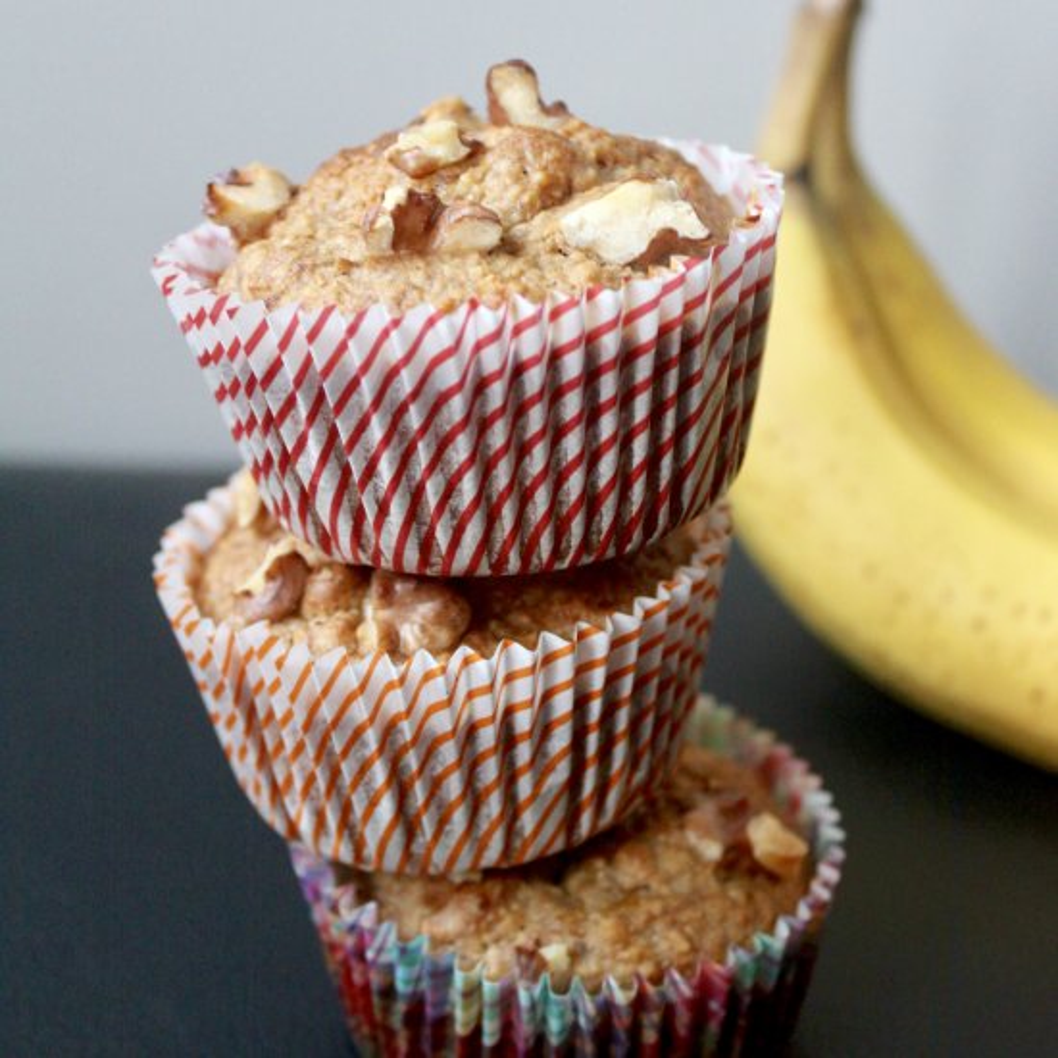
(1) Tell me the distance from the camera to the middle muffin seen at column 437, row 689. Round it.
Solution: 26cm
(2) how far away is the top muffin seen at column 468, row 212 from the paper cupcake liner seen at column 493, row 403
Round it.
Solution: 2cm
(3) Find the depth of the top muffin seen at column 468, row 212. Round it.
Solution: 25cm
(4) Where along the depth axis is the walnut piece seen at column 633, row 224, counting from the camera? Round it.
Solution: 25cm
